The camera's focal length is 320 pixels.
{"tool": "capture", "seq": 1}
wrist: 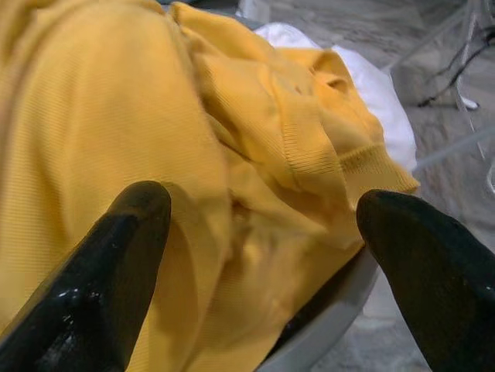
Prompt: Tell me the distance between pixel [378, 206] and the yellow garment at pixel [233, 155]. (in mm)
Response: ~67 millimetres.

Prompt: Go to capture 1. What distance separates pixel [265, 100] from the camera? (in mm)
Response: ~139 millimetres.

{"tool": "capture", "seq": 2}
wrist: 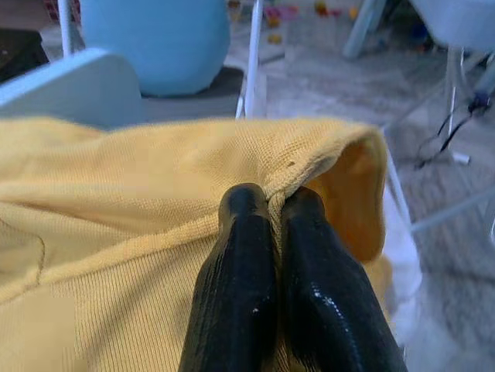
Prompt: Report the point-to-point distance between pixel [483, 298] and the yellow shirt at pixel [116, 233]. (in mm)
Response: ~1091 millimetres.

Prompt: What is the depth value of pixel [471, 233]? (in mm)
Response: ~1014 millimetres.

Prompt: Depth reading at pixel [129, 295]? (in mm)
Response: ~99 millimetres.

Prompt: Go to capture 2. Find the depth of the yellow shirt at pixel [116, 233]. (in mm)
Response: ~114 millimetres.

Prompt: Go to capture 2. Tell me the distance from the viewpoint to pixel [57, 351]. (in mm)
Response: ~95 millimetres.

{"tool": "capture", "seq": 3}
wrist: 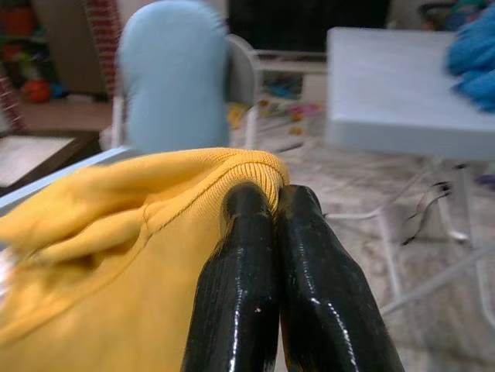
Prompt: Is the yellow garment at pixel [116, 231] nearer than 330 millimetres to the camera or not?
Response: Yep.

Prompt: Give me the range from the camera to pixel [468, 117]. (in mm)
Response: ~416 millimetres.

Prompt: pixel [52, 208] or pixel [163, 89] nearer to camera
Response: Pixel [52, 208].

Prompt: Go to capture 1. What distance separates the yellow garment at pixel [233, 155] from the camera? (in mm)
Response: ~140 millimetres.

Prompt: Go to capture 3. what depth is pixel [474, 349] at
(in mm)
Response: ~911 millimetres.

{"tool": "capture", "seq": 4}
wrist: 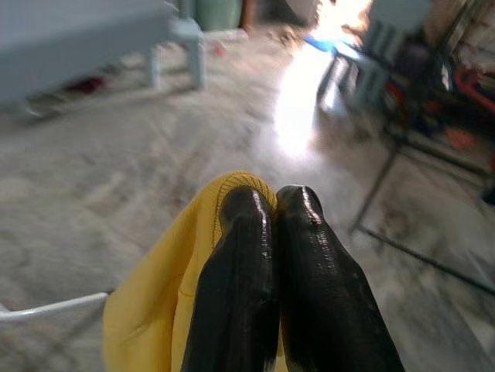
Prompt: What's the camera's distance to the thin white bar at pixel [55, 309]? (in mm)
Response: ~778 millimetres.

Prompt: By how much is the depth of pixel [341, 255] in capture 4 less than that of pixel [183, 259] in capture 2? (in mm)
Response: 40 millimetres.

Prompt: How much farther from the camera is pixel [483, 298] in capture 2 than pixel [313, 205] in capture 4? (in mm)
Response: 803 millimetres.

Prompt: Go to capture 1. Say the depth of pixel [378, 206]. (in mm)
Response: ~95 millimetres.

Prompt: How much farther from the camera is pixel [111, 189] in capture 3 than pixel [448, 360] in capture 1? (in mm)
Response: 85 millimetres.

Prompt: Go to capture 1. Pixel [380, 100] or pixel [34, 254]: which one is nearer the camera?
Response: Pixel [34, 254].

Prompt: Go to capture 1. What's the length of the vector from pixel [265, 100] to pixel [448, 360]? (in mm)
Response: ~110 millimetres.

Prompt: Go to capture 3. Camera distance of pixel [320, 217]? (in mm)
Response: ~77 millimetres.

